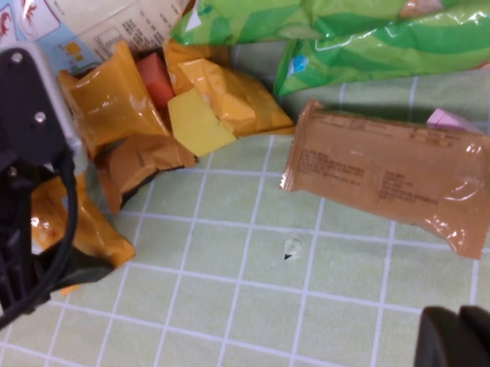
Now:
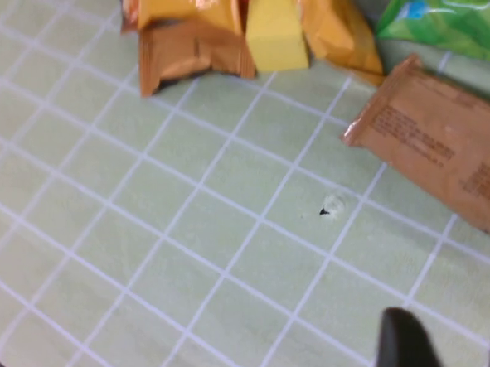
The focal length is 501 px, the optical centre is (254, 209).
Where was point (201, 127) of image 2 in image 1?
[167, 221]
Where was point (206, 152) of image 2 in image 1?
[177, 241]
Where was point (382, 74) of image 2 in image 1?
[292, 124]
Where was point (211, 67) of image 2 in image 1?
[158, 169]
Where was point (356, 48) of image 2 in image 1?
[258, 114]
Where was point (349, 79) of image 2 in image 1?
[272, 136]
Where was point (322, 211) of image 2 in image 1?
[286, 256]
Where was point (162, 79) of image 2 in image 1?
[123, 194]
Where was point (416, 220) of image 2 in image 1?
[365, 234]
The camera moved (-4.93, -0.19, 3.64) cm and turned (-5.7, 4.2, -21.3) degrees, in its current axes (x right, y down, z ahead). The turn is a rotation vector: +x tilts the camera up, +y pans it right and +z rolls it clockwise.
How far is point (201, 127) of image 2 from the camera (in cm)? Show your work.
Same point in image 1: (167, 221)
Lens distortion: small
Without the rotation = (167, 221) rotated by (5.7, -4.2, 21.3) degrees = (140, 132)
Parallax in x = 140 - 201 = -61 px
Pixels from centre = 140 - 254 = -114 px
Depth = (focal length * move right - pixels from centre * move ahead) / parallax = (501 * (-4.93) - (-114) * 3.64) / (-61) = (-2469.93 - (-414.96)) / (-61) = -2054.97 / (-61) = 33.7 cm
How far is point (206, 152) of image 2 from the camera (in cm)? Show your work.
Same point in image 1: (177, 241)
Lens distortion: small
Without the rotation = (177, 241) rotated by (5.7, -4.2, 21.3) degrees = (142, 155)
Parallax in x = 142 - 206 = -64 px
Pixels from centre = 142 - 254 = -112 px
Depth = (focal length * move right - pixels from centre * move ahead) / parallax = (501 * (-4.93) - (-112) * 3.64) / (-64) = (-2469.93 - (-407.68)) / (-64) = -2062.25 / (-64) = 32.2 cm
